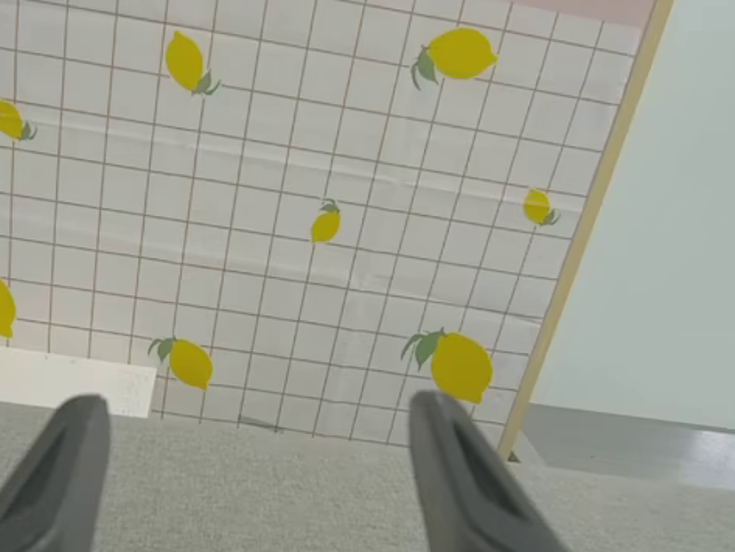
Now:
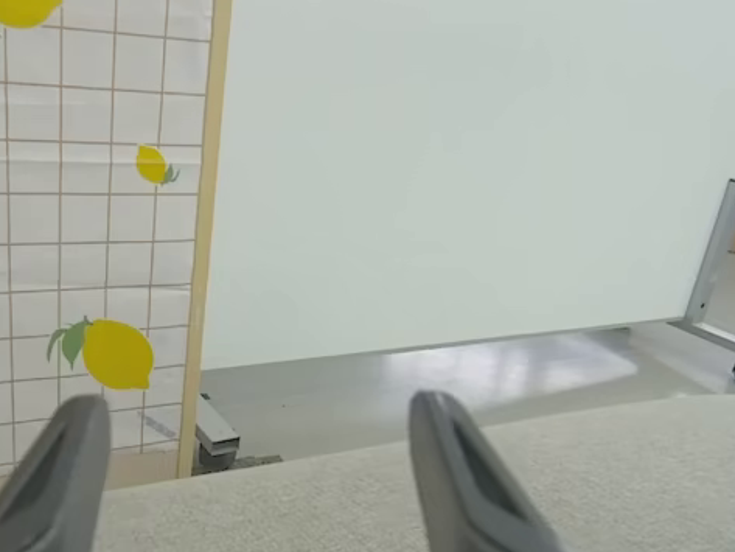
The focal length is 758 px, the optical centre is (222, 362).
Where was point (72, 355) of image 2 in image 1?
[422, 358]
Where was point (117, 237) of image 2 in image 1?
[489, 265]
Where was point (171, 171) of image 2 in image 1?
[552, 215]
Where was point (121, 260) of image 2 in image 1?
[487, 286]
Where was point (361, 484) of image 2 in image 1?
[722, 501]
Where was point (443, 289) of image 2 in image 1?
out of view
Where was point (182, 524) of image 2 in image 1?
[573, 487]
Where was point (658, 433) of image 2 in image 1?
out of view
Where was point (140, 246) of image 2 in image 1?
[507, 276]
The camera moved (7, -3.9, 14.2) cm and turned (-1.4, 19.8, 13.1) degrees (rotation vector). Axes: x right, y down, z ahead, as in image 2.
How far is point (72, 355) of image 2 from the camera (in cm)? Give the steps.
Same point in image 1: (422, 358)
Lens distortion: small
Without the rotation = (422, 358) rotated by (1.4, -19.8, -13.1) degrees = (150, 325)
Parallax in x = 150 - 72 = 78 px
Pixels from centre = 150 - 222 = -72 px
Depth = (focal length × move right - pixels from centre × move ahead) / parallax = (758 × 7 - (-72) × 14.2) / 78 = (5306 - (-1022.4)) / 78 = 6328.4 / 78 = 81.1 cm
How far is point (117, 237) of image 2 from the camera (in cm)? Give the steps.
Same point in image 1: (489, 265)
Lens distortion: small
Without the rotation = (489, 265) rotated by (1.4, -19.8, -13.1) degrees = (190, 225)
Parallax in x = 190 - 117 = 73 px
Pixels from centre = 190 - 222 = -32 px
Depth = (focal length × move right - pixels from centre × move ahead) / parallax = (758 × 7 - (-32) × 14.2) / 73 = (5306 - (-454.4)) / 73 = 5760.4 / 73 = 78.9 cm
